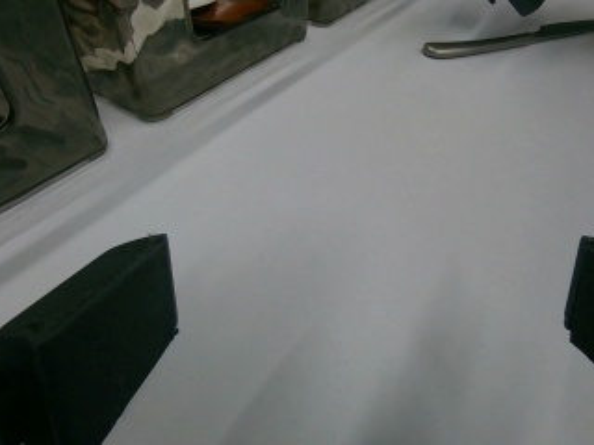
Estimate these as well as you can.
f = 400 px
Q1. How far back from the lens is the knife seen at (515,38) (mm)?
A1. Around 313mm.

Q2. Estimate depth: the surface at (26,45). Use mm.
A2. Around 155mm.

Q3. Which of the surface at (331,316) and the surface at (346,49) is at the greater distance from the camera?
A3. The surface at (346,49).

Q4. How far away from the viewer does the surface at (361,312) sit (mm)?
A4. Around 151mm.

